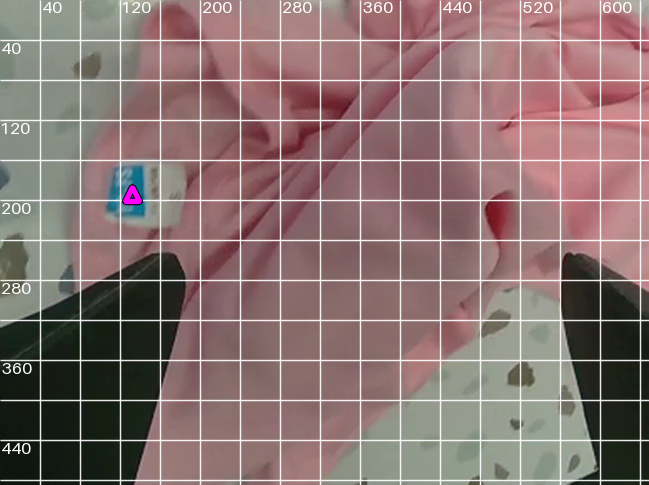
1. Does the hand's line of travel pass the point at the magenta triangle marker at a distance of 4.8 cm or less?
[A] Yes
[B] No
B
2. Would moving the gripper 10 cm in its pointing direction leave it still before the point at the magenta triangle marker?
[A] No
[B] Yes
A
